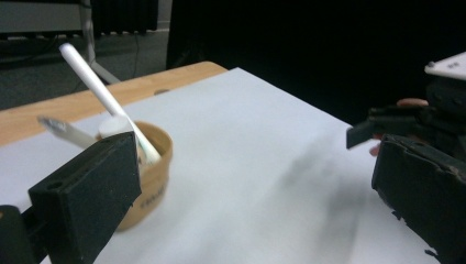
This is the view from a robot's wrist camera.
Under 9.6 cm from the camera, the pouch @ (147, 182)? no
